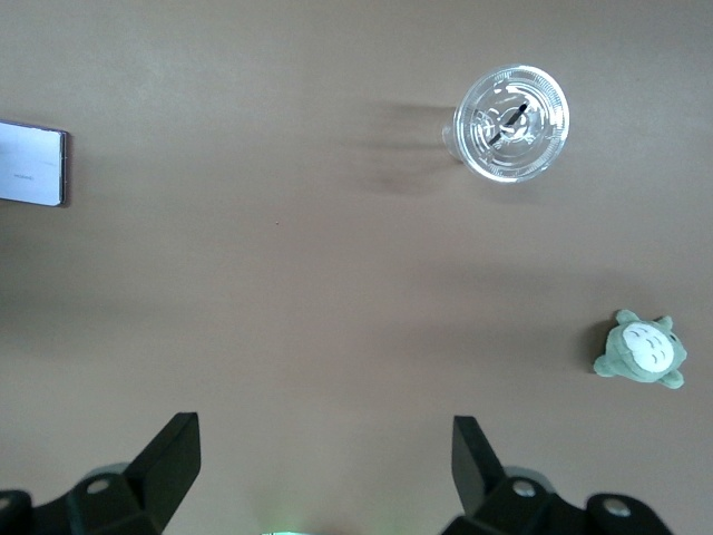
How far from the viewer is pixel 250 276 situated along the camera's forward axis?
0.54 m

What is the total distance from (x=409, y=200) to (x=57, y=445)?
0.58 m

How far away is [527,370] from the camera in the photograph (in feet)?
1.93

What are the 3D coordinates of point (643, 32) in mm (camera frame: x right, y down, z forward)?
(325, -270, 489)

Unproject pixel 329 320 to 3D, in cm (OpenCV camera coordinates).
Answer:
(-3.9, 6.6, 55.9)

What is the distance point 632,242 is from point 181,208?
56.7 centimetres

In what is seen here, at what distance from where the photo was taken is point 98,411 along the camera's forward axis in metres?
0.58

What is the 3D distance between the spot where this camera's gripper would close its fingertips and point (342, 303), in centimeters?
39.1

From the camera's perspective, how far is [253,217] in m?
0.52

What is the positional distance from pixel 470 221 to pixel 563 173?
12.6 cm

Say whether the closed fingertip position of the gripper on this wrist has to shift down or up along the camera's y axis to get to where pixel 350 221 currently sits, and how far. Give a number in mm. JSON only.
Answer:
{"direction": "up", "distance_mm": 118}

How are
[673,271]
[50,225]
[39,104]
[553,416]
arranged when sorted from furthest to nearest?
[553,416] → [673,271] → [50,225] → [39,104]

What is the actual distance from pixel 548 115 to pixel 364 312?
31.0 cm

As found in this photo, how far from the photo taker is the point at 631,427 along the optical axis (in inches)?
24.34

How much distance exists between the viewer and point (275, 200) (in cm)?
51.8

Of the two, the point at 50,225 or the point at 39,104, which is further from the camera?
the point at 50,225

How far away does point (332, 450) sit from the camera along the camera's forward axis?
608mm

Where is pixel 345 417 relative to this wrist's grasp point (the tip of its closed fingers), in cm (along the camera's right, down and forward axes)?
(-0.8, 14.5, 43.2)

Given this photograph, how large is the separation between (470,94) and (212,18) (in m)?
0.30

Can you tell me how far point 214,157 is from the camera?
1.650 feet

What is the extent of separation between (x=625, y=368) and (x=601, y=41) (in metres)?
0.39

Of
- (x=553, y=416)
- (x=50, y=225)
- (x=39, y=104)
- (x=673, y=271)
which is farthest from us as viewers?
(x=553, y=416)

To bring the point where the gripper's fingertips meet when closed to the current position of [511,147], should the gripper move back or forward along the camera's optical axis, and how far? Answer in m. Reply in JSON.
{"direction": "forward", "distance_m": 0.211}

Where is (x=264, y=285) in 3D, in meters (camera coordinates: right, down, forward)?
(-0.119, 0.021, 0.544)

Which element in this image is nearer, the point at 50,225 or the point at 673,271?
the point at 50,225

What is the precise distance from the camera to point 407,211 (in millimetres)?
528

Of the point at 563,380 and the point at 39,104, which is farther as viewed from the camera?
the point at 563,380
